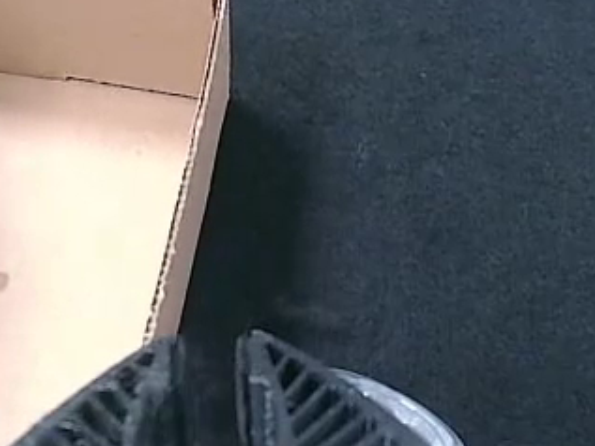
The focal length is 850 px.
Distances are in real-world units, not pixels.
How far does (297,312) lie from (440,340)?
1.52 inches

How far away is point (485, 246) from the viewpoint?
0.240 metres

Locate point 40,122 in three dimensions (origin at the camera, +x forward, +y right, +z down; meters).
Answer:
(0.250, -0.076, -0.030)

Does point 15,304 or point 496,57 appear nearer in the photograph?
point 15,304

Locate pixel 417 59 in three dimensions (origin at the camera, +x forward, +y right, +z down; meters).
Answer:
(0.270, 0.037, -0.051)

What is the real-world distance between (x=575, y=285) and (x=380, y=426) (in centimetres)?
13.8

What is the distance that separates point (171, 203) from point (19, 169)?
45 mm

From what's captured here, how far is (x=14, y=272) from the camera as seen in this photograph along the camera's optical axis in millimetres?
227

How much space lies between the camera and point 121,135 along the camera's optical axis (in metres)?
0.249

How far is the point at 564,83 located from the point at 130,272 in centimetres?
14.5

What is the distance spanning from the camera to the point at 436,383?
22.1 centimetres

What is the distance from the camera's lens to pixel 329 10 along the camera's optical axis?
0.278 metres

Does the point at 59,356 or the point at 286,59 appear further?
the point at 286,59

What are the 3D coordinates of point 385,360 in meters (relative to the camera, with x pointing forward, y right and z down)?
(0.223, 0.023, 0.036)

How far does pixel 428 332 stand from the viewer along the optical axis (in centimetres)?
22.7

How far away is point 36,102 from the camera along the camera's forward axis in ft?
0.830

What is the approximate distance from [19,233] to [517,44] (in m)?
0.163

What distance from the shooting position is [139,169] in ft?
0.799

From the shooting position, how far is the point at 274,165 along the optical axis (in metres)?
0.249

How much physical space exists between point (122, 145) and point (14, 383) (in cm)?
7.5

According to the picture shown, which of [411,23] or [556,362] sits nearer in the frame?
[556,362]
